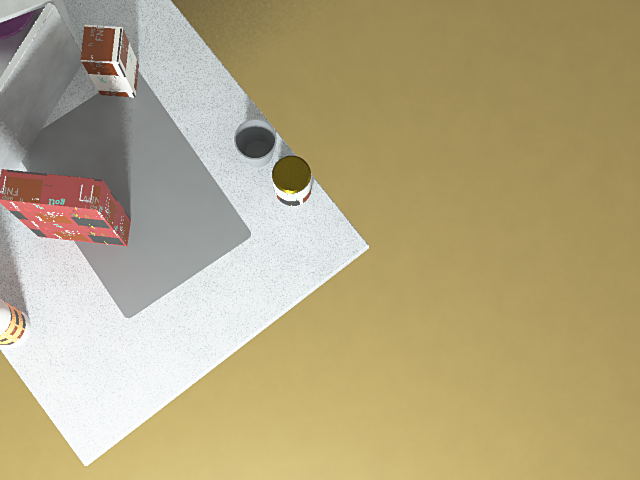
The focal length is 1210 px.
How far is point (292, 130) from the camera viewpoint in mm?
3140

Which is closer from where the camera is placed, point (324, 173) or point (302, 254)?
point (302, 254)

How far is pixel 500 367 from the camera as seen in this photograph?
3010mm

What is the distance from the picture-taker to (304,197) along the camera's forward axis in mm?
2318

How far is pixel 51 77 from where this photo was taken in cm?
230.6

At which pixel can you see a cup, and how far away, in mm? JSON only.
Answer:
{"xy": [255, 141], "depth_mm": 2381}

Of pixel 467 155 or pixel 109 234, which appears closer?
pixel 109 234

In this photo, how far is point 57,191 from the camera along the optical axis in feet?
6.728

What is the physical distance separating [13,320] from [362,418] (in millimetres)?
1080

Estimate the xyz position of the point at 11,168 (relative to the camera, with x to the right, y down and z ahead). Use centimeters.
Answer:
(-60.1, -13.9, 234.9)

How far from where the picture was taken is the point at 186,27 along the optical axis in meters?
2.436

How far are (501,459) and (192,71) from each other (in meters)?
1.250

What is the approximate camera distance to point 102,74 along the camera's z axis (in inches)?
89.83

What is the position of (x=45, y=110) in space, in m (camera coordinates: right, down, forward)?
(-0.538, -0.254, 2.362)

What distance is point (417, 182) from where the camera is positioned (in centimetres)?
310.9

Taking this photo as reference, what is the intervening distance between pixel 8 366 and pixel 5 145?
92.2cm

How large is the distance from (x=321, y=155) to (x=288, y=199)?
0.838m

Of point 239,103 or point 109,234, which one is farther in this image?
point 239,103
